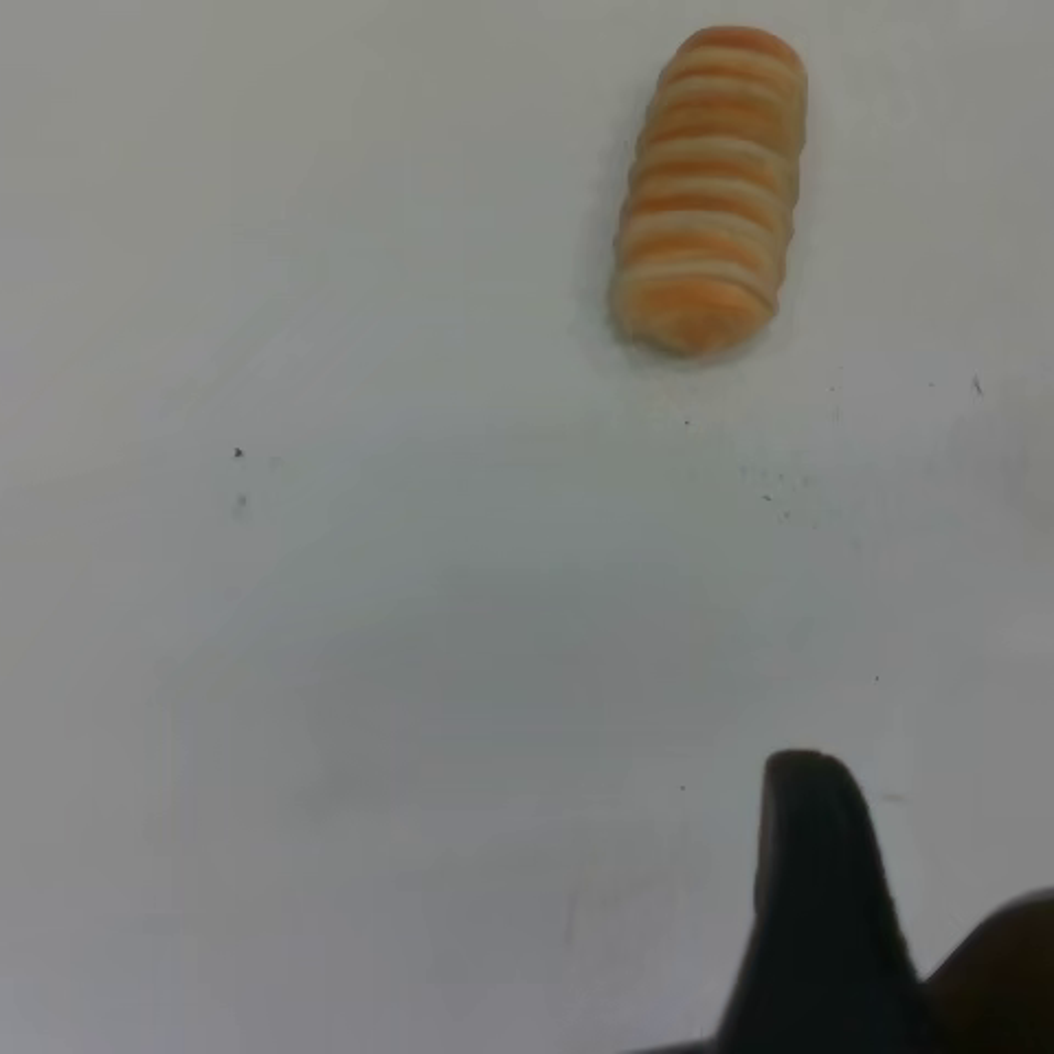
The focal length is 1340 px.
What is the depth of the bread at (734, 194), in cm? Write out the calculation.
Real span ~ 6.2 cm
Edges: (632, 174), (791, 206)
Span in pixels = sqrt((791 - 632)**2 + (206 - 174)**2) = 162 px
Depth = focal length * real span / span in pixels = 1340 * 6.2 / 162 = 51.3 cm
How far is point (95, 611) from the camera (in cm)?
46.7
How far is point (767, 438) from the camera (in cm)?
48.9
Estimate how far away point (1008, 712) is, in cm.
43.9
